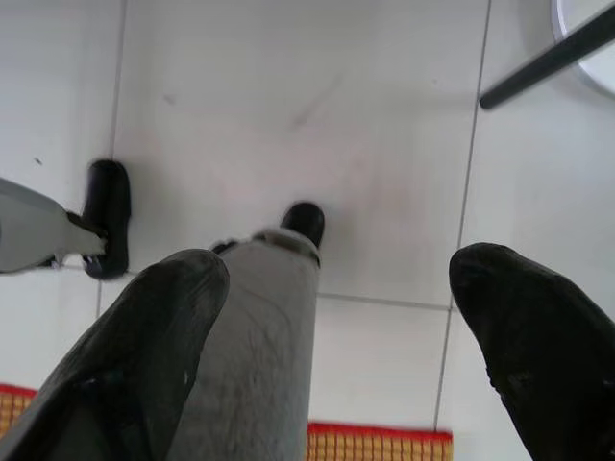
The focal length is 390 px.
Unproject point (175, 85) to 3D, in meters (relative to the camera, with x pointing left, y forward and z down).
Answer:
(0.204, 0.600, -0.216)

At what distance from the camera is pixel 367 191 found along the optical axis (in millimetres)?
588

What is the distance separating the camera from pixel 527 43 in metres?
0.560

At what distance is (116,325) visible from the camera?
65mm

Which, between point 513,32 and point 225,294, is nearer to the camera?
point 225,294

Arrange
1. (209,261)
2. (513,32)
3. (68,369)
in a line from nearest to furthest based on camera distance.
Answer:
(68,369) → (209,261) → (513,32)

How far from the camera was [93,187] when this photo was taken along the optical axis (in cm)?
58.7

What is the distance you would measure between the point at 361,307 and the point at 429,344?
120 millimetres

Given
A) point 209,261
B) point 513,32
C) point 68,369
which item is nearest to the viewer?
point 68,369

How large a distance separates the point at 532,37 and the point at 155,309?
671 mm

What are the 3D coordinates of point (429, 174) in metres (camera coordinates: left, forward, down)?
(-0.185, 0.581, -0.076)

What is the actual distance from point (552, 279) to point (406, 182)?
1.729 ft

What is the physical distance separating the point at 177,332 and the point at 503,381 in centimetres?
6.7

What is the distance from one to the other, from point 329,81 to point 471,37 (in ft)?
0.713

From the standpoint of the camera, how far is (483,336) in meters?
0.087

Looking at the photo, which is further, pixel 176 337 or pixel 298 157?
pixel 298 157

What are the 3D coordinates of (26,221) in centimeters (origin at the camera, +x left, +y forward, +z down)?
(28.7, 39.4, -0.3)

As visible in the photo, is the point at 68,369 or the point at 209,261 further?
the point at 209,261

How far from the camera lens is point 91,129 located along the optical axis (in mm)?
606

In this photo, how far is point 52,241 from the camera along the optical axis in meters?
0.435

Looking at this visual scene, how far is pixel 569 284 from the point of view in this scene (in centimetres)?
7.2

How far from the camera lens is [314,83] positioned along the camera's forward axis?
1.919 feet

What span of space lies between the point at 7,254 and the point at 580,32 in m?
0.568
